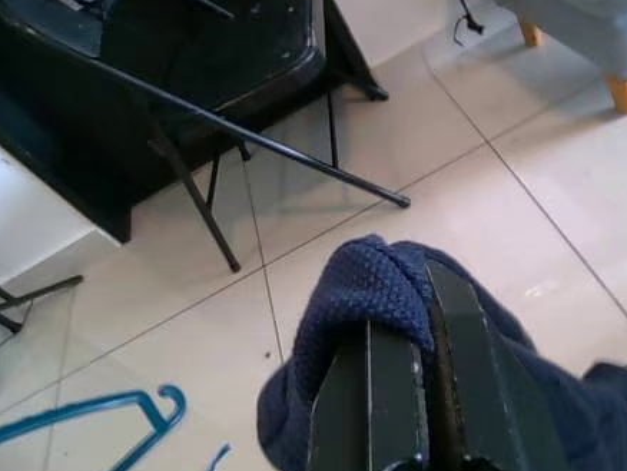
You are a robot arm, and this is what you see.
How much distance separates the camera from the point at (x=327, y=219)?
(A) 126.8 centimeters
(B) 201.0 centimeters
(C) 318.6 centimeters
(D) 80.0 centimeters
(A) 126.8 centimeters
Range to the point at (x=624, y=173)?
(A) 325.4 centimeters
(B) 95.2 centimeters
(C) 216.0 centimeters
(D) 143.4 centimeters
(B) 95.2 centimeters
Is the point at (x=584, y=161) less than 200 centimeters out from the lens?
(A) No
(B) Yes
(B) Yes
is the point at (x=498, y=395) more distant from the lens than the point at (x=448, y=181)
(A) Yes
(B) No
(B) No
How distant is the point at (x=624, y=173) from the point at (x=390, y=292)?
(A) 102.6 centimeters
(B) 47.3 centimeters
(A) 102.6 centimeters
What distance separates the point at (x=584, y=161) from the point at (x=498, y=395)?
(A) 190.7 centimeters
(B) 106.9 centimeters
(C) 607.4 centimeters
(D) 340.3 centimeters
(B) 106.9 centimeters
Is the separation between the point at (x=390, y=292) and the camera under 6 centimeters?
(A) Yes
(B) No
(B) No
